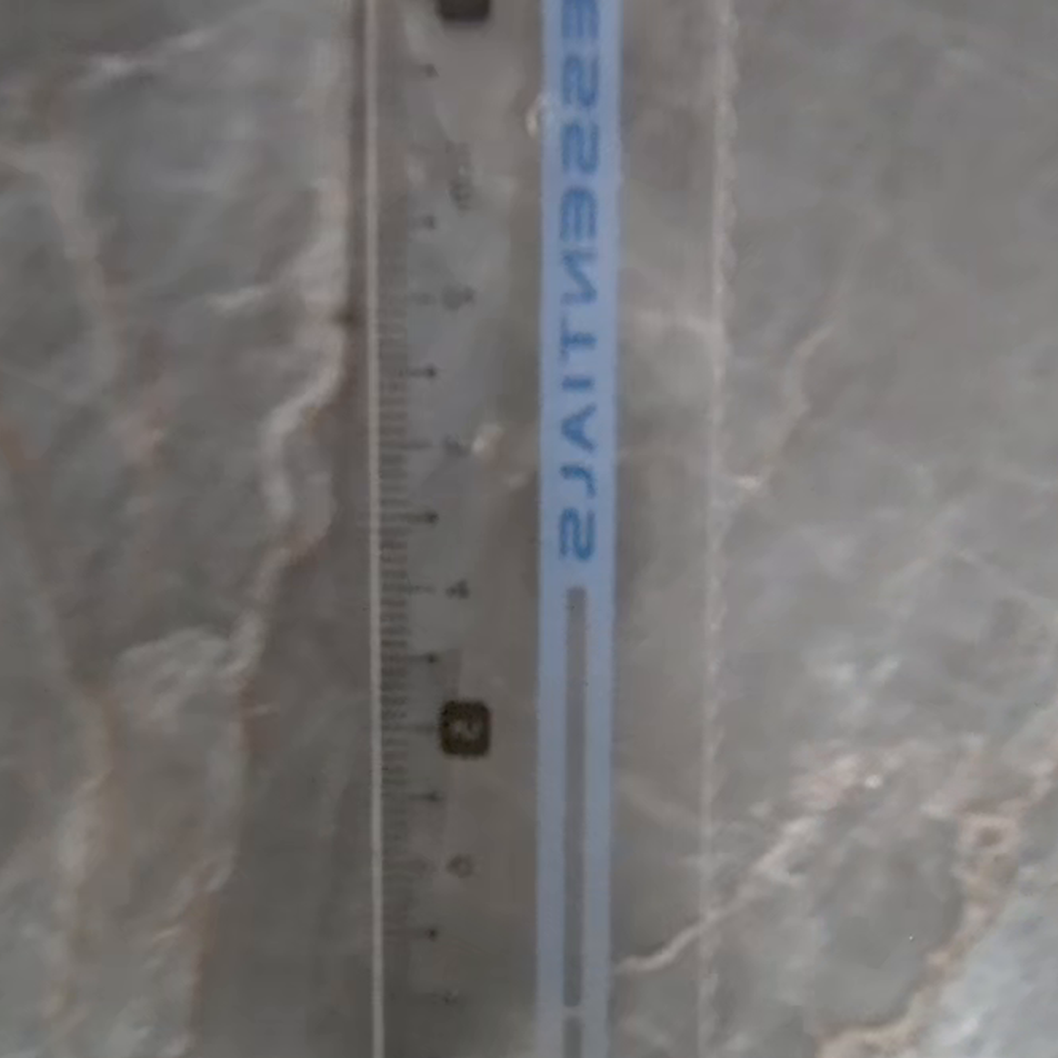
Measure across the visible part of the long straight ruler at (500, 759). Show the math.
Real size ≈ 3.0 cm
Opposite edges: (377, 759), (708, 759)
Apparent size = 708 − 377 = 331 px
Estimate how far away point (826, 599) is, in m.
0.095
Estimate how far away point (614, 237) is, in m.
0.087
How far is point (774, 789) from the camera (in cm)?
9.9
